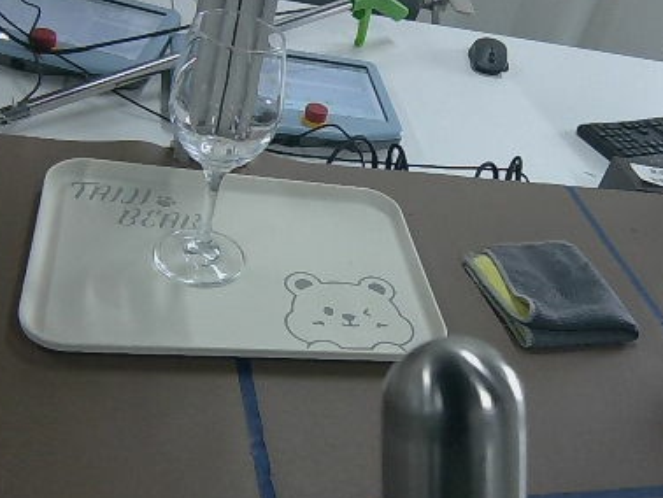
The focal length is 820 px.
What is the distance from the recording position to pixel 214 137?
1.840ft

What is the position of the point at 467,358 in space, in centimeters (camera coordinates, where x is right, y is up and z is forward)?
(1.9, -1.6, 11.6)

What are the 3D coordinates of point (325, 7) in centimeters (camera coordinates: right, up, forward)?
(-0.9, 36.6, 123.5)

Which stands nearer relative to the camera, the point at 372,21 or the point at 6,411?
the point at 6,411

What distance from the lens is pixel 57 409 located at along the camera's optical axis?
0.513 meters

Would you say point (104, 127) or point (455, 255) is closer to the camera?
point (455, 255)

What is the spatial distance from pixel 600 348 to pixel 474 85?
742mm

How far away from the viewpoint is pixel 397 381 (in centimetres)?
11.9

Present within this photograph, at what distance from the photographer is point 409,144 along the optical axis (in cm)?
110.6

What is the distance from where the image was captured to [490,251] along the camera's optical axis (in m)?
0.737

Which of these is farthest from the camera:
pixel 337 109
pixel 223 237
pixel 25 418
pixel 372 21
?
pixel 372 21

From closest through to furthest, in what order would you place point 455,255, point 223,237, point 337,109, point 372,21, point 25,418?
point 25,418
point 223,237
point 455,255
point 337,109
point 372,21

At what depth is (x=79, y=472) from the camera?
0.482 m

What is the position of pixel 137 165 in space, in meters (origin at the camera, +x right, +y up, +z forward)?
(-0.169, 0.073, 0.731)

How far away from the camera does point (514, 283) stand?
2.291 ft

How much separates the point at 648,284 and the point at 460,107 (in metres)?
0.546

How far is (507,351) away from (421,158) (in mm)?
480

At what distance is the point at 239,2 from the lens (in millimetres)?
672

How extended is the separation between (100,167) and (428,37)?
88.4 centimetres

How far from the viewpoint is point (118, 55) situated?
1072 millimetres

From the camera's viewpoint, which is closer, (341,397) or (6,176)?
(341,397)

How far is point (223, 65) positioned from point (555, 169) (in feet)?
2.382

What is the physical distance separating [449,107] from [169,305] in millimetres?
746
